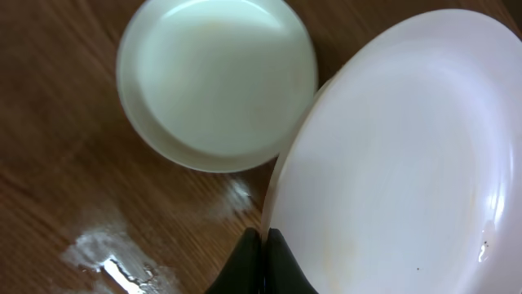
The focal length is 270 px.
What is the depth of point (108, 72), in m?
0.259
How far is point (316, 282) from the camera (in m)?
0.114
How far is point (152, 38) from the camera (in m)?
0.251
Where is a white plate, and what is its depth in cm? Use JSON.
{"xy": [216, 58], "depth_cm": 26.6}
